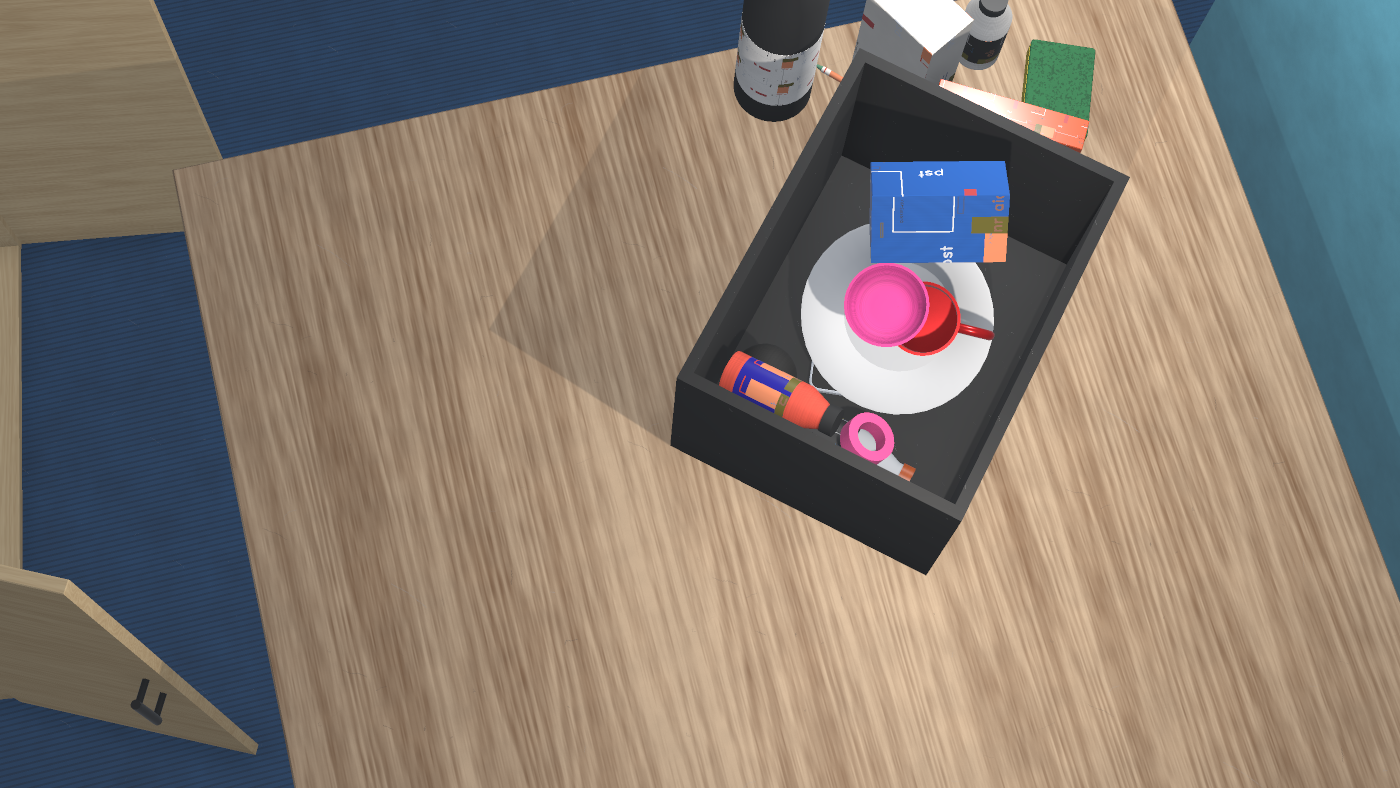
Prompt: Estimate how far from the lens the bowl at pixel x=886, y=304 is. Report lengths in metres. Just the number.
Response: 1.97

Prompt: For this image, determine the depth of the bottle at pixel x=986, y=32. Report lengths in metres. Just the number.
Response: 2.16

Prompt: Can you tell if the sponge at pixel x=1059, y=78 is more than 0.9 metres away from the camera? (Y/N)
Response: Y

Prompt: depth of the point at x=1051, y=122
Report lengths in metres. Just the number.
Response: 2.12

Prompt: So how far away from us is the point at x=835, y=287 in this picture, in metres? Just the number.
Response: 2.08

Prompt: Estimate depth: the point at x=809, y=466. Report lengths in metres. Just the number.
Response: 1.91

